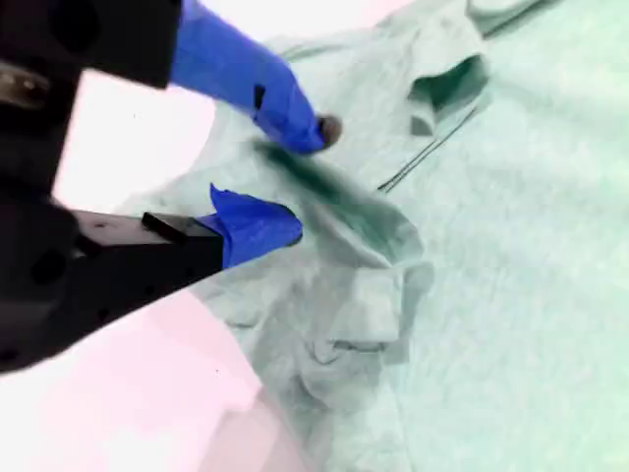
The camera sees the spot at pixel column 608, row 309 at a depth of 10.8 cm.
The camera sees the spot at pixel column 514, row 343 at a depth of 11.9 cm.
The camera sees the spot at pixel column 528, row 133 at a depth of 14.0 cm.
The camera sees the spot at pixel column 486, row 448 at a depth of 11.5 cm.
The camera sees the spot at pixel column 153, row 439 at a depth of 20.4 cm.
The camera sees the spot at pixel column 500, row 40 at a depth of 15.9 cm.
